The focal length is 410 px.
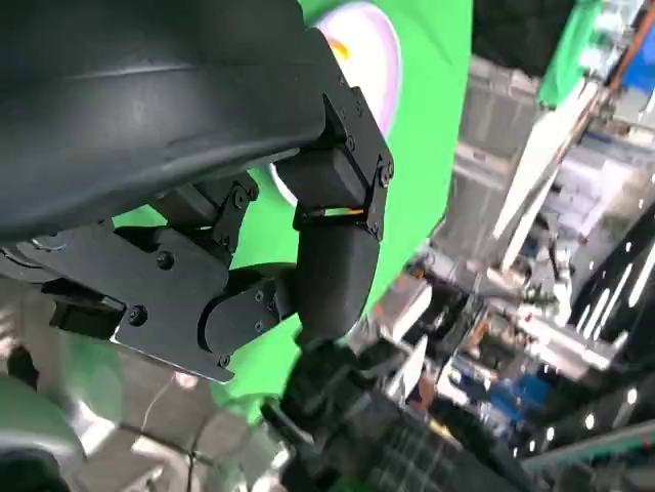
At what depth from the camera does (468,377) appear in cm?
323.0

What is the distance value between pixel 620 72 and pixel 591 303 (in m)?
3.293

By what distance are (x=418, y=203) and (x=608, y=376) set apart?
3546 mm

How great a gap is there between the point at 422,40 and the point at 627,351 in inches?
152.95

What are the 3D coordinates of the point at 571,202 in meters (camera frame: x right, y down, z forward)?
(2.398, -0.456, 4.023)

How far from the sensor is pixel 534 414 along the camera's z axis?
3454 mm

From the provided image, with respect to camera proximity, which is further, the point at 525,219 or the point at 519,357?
the point at 519,357

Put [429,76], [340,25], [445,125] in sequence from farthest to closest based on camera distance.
1. [445,125]
2. [429,76]
3. [340,25]

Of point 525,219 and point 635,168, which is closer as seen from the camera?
point 525,219

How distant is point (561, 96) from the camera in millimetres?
1031

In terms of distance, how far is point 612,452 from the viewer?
295.7 cm

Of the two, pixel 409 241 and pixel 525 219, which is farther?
pixel 525 219

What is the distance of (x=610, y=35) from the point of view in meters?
0.943

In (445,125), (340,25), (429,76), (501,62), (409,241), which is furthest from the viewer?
(501,62)

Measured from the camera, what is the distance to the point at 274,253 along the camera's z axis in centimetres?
45.6

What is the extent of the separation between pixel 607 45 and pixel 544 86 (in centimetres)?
15.0

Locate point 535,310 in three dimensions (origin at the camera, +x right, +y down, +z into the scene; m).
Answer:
(1.259, 0.389, 2.492)

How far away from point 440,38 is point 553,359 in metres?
3.438

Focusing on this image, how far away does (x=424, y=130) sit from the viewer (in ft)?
2.073

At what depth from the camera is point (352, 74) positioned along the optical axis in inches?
16.07

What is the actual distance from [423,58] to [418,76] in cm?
2.2

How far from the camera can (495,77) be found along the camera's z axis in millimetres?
1117

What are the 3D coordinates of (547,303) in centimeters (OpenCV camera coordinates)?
(131.5, 34.8, 246.5)
